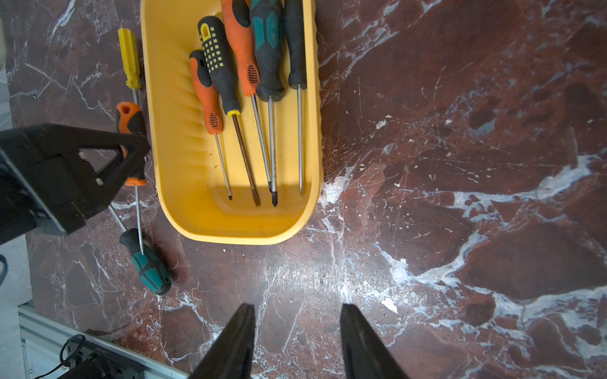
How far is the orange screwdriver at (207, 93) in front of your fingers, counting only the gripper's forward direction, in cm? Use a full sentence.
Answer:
The remaining forward travel before the fingers are even with the orange screwdriver at (207, 93) is 19.3 cm.
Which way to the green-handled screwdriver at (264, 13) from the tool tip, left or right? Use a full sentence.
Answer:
In this image, the green-handled screwdriver at (264, 13) sits on the gripper's left.
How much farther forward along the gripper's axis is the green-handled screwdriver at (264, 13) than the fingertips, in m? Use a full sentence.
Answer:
The green-handled screwdriver at (264, 13) lies ahead of the gripper tips, along the gripper axis, by 0.174 m.
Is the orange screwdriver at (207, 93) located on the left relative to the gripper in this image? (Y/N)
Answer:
Y.
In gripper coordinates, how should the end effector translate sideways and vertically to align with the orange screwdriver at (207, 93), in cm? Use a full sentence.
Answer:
To line the gripper up with the orange screwdriver at (207, 93) in its own frame, it should move 10.0 cm left and 7.2 cm up.
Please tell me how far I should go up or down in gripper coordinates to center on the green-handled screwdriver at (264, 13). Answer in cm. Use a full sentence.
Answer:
The TCP, moving up or down in gripper coordinates to center on the green-handled screwdriver at (264, 13), needs to go 13.5 cm up.
